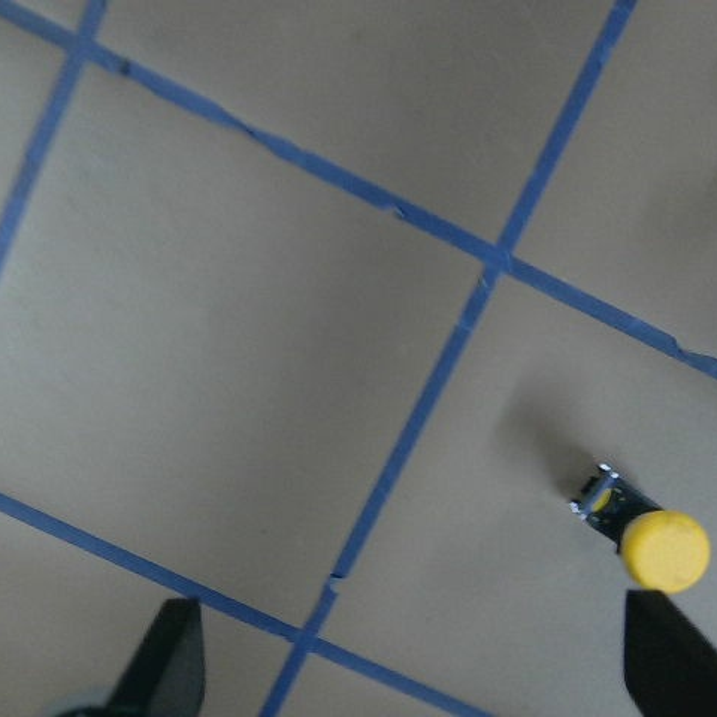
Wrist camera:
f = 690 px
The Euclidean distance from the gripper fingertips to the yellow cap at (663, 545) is 20.2 cm.
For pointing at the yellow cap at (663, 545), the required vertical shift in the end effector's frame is down.
